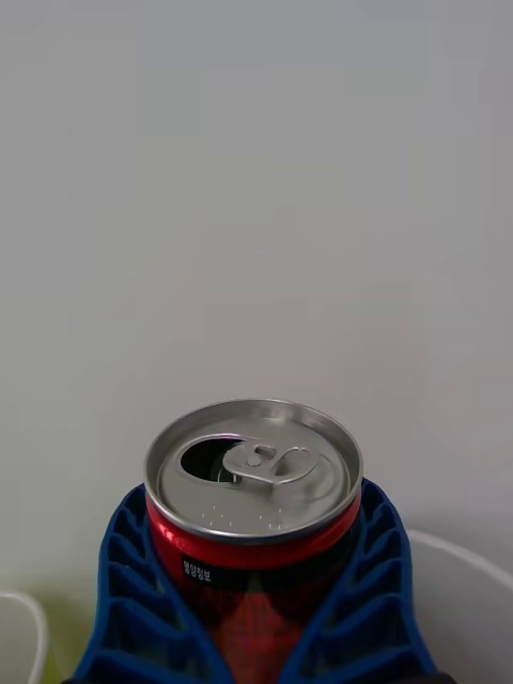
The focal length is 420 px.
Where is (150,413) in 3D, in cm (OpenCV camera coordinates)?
(-6.5, 4.4, 26.0)

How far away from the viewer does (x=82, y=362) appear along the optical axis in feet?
0.844

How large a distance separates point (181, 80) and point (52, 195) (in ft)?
0.302

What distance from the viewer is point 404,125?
0.621ft

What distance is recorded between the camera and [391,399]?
0.232m

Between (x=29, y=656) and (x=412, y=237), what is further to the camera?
(x=29, y=656)

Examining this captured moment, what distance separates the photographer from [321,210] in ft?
0.680

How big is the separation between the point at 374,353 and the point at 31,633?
293 millimetres

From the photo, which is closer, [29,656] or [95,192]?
[95,192]

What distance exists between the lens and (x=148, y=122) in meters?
0.207

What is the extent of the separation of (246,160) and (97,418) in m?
0.180

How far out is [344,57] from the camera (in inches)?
7.28

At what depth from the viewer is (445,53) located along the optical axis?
0.178 m

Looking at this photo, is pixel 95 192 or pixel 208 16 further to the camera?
pixel 95 192

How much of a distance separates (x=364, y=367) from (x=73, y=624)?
310 mm

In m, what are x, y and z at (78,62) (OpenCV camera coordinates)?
(-0.086, -0.138, 0.203)

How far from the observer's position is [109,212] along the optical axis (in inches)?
8.86

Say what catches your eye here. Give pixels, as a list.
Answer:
- can (255, 502)
- ribs (128, 599)
